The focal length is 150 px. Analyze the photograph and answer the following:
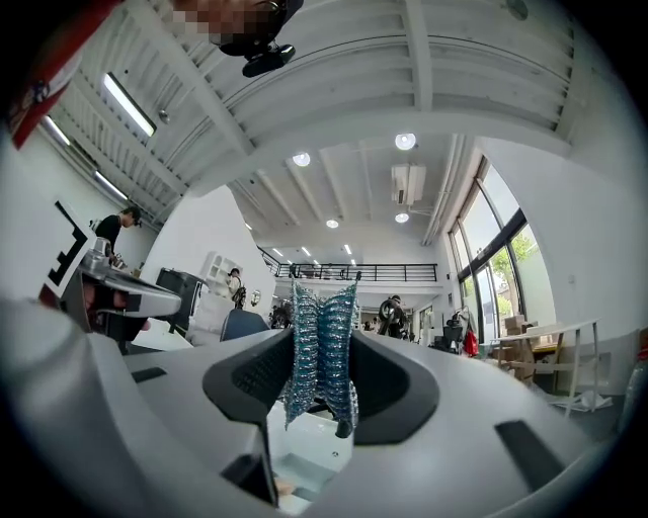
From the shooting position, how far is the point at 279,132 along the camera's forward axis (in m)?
1.413

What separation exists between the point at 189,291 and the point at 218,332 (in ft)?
2.625

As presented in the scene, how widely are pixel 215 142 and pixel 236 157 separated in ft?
1.313

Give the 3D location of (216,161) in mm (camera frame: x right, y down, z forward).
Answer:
(-1601, -1416, 1770)

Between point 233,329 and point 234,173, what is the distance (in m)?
1.874

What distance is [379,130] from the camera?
1.070m

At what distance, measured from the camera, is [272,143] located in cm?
144.6

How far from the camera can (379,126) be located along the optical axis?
41.32 inches

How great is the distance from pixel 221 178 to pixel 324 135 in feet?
5.130

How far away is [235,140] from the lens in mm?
1360

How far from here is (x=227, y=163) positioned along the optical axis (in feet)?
5.639

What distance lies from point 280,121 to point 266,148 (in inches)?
13.18

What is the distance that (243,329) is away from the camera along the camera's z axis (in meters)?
0.896

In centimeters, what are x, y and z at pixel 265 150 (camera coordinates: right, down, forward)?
(-66.1, -121.0, 146.8)

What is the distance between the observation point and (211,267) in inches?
120.18

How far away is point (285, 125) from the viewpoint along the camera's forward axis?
4.420 ft

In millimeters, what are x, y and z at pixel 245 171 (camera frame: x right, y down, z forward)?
(-991, -1077, 1659)
